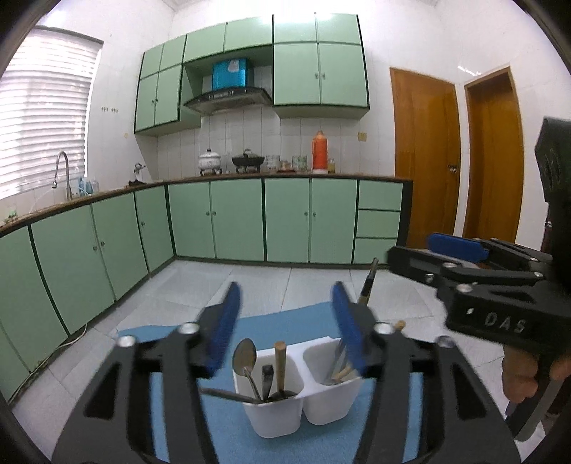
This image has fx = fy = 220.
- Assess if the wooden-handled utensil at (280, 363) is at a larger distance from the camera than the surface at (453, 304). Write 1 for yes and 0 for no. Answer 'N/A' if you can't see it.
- 1
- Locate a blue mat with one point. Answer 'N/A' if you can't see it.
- (285, 327)
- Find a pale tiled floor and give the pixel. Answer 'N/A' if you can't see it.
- (249, 281)
